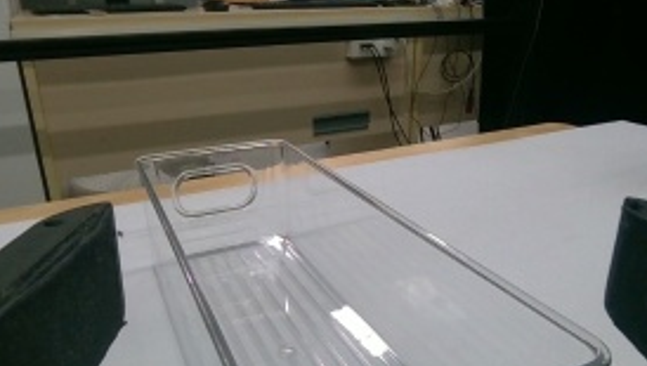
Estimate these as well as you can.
- What depth does the camera see the wooden desk at (223,83) at? Use centimetres. Reply in plain English.
- Approximately 148.9 cm.
- Which one is closer up, the spot at pixel (492,213) or the bin at (364,331)? Reply in plain English.
- That would be the bin at (364,331).
- I need the depth offset of the spot at pixel (22,157) relative to the spot at pixel (596,232), please. Use centimetres. Reply in plain English.
- 89.8 cm more distance.
- how much further back is the spot at pixel (435,43) compared to the spot at pixel (553,194)
Use centimetres. Reply in plain English.
- That's about 128.1 cm.
- Distance of the wooden desk at (223,83) relative to the spot at pixel (553,194)? Use centimetres. Reply in plain English.
- Roughly 118.6 cm in a straight line.
- Taking 100 cm as the threshold, is the spot at pixel (345,93) beyond it from the camera?
- Yes
- What is the depth value of the spot at pixel (246,218)? Use centimetres. Reply in plain English.
- 35.7 cm.
